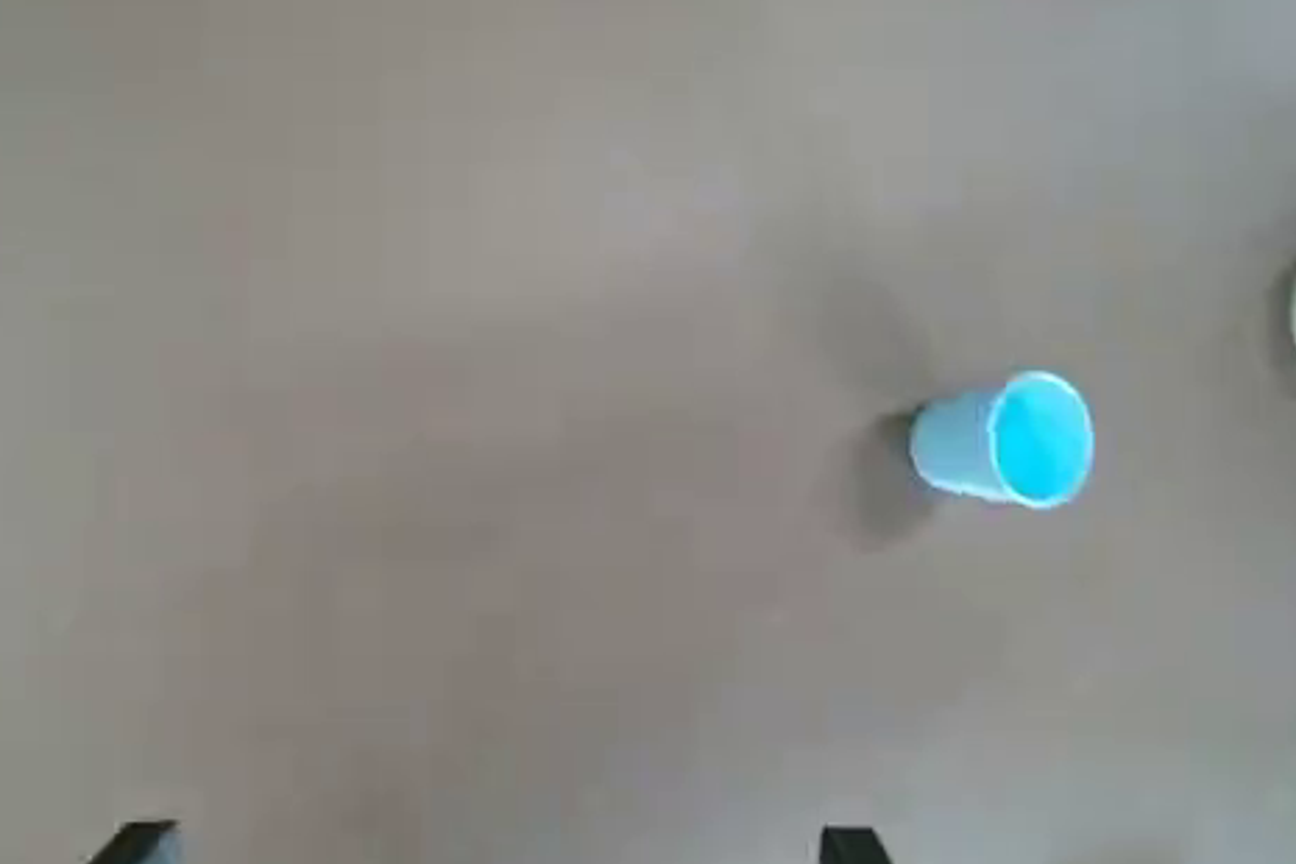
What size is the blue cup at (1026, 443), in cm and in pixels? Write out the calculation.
True span ≈ 9.9 cm
Edges: (923, 476), (1091, 424)
Span in pixels = sqrt((1091 - 923)^2 + (476 - 424)^2) = 176 px
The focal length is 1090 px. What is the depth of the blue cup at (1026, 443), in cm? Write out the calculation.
Depth = focal length * true span / span in pixels = 1090 * 9.9 / 176 = 61.3 cm
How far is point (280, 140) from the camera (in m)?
0.53
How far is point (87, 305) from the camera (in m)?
0.50
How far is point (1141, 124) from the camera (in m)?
0.77
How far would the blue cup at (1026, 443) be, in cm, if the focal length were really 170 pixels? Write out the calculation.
Depth = focal length * true span / span in pixels = 170 * 9.9 / 176 = 9.6 cm
